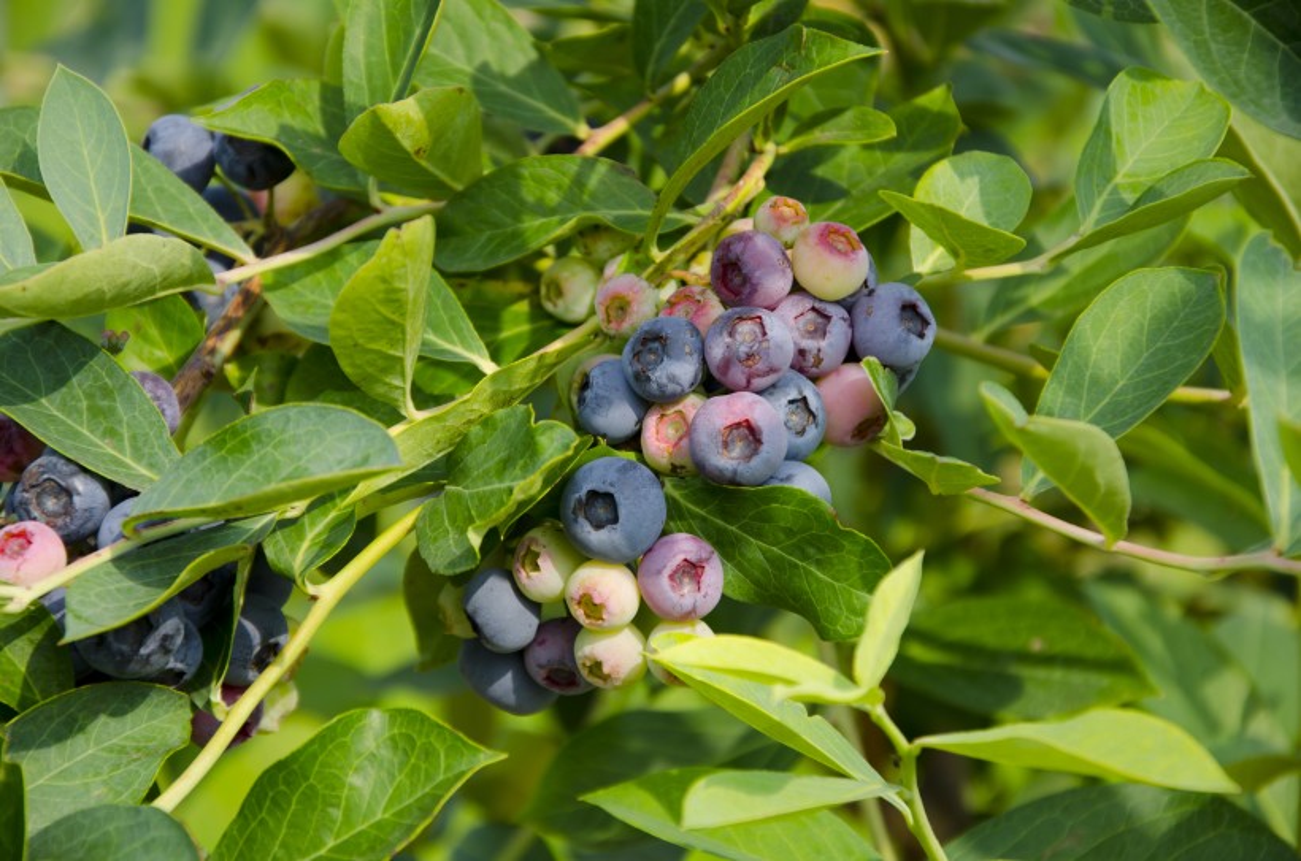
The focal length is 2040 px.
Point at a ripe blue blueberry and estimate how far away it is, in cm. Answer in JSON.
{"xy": [613, 509], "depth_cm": 31.1}
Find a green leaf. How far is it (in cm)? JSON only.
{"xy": [1098, 750], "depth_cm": 26.3}
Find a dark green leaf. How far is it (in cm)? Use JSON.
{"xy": [270, 462], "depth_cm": 29.0}
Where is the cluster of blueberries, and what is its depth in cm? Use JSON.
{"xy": [751, 355], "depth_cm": 31.4}
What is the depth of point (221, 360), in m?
0.363
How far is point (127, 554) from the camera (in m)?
0.308
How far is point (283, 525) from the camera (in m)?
0.318
